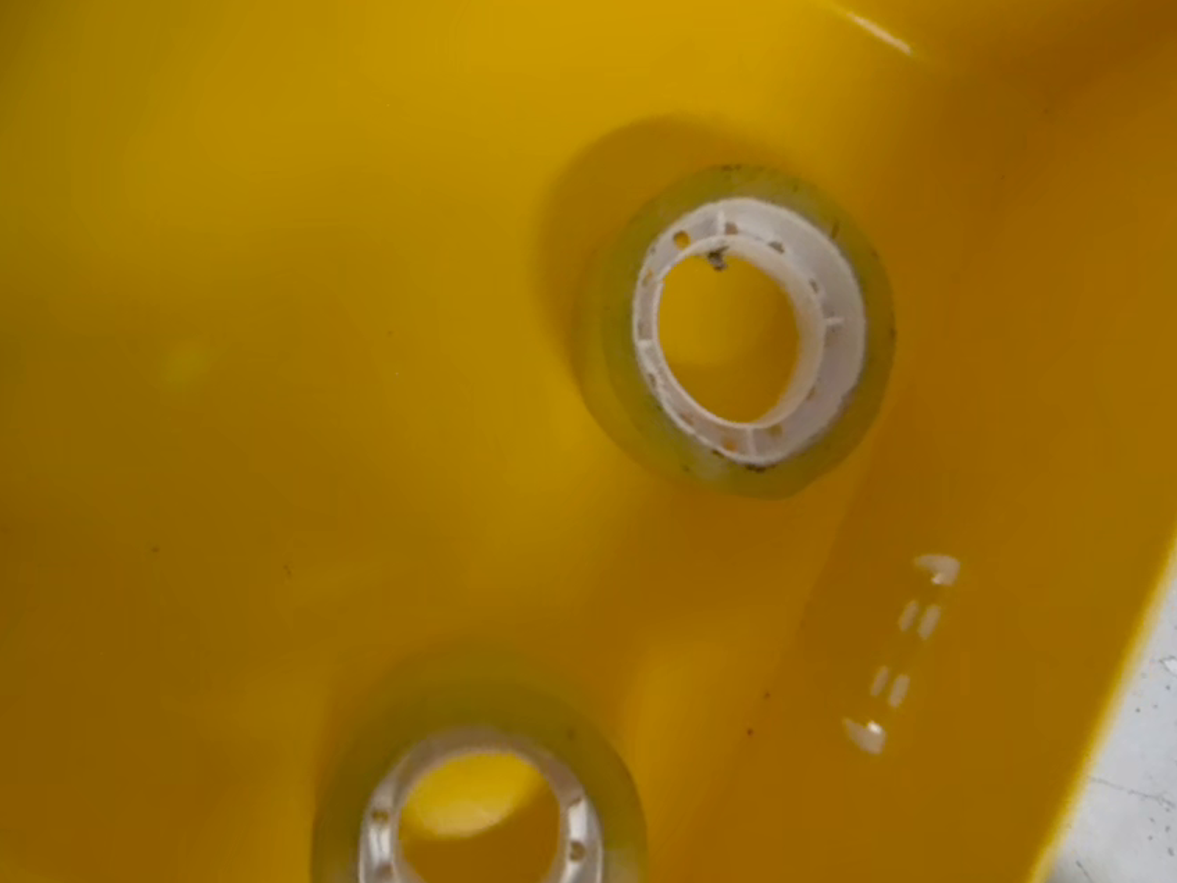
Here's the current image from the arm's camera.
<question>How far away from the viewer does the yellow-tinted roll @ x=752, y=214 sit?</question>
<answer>137 mm.</answer>
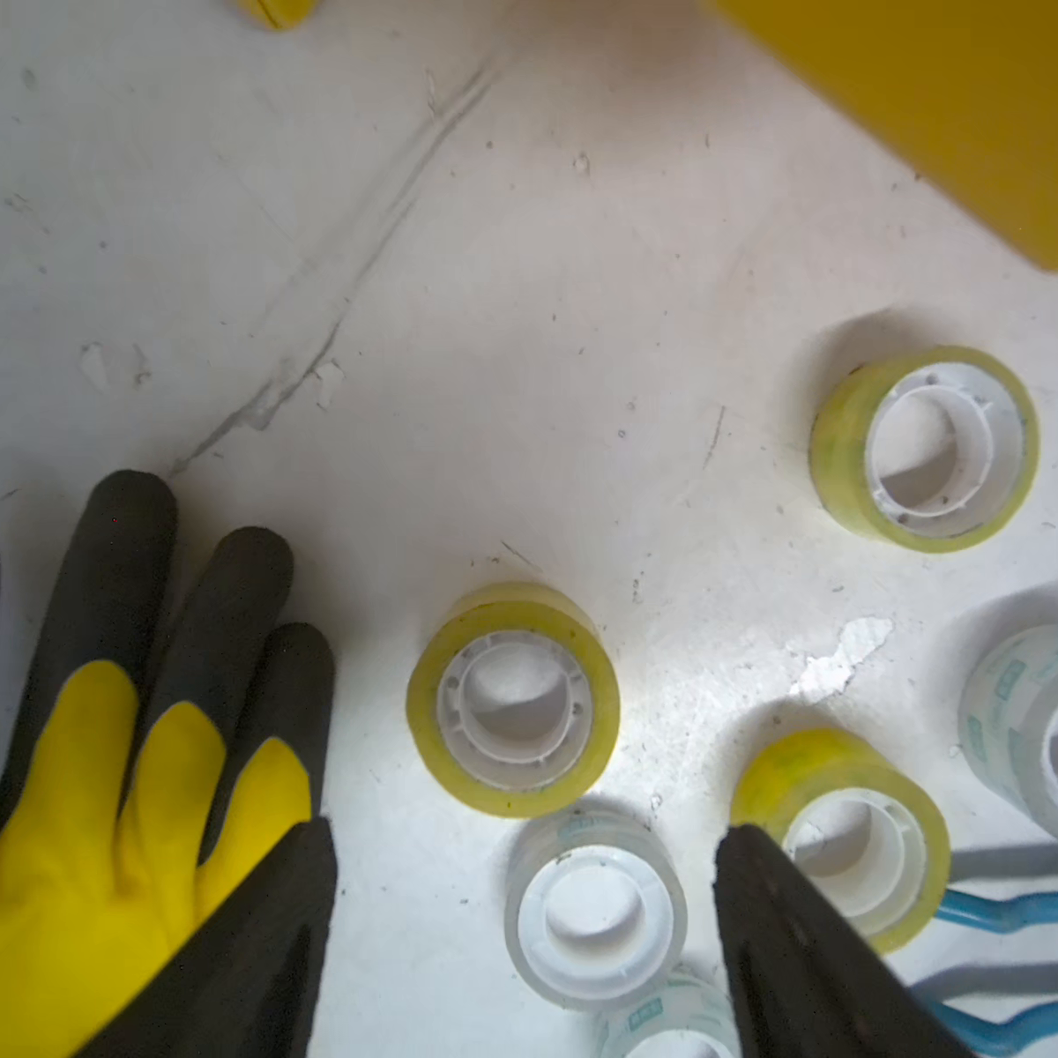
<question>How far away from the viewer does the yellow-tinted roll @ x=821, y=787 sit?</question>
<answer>139 mm.</answer>
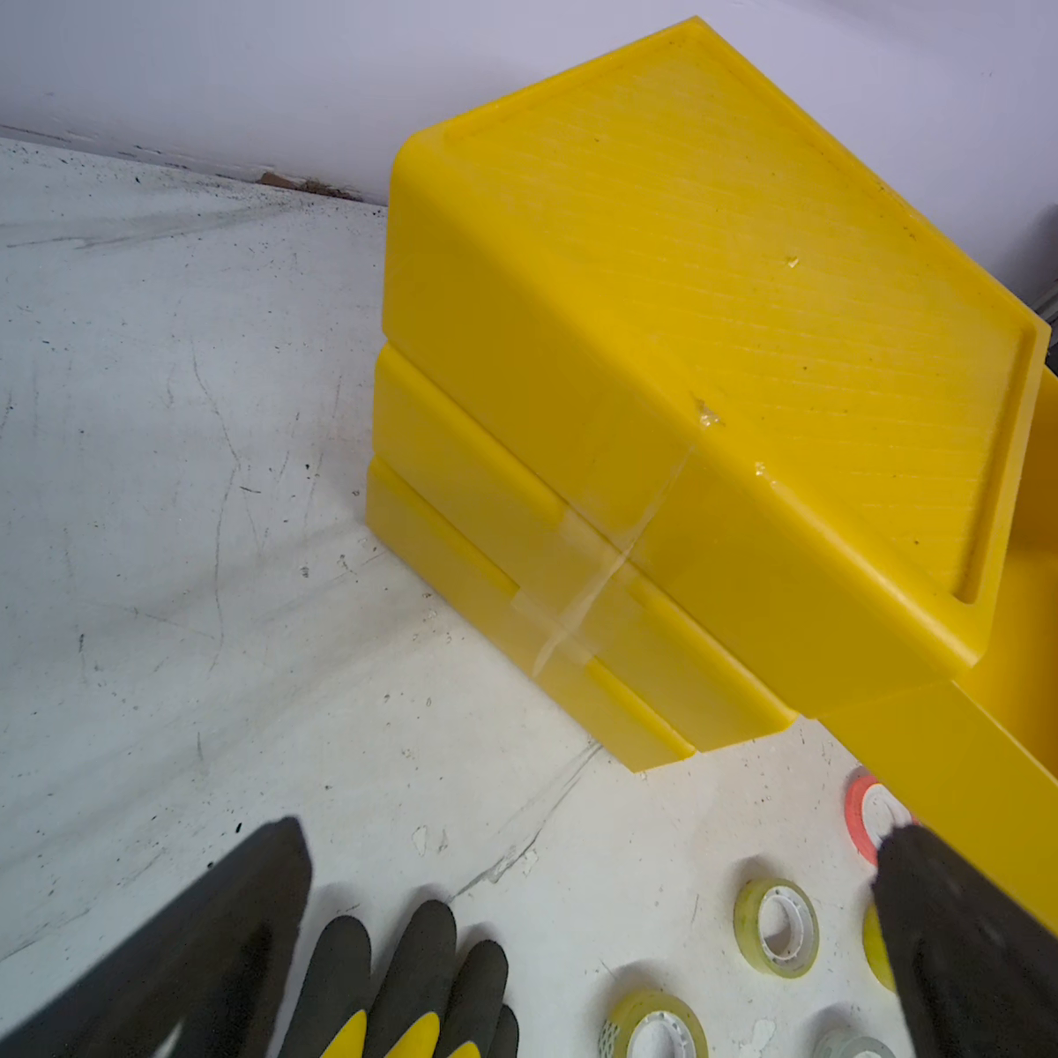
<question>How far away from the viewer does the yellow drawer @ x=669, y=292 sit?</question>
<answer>178 mm.</answer>
